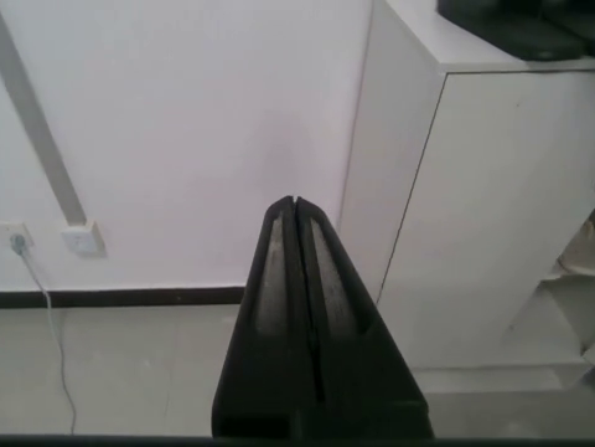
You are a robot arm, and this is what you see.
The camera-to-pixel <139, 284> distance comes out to 1.121 meters.
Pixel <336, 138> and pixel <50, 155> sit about 0.594 meters from each other.
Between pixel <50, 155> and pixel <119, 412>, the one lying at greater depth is pixel <119, 412>.
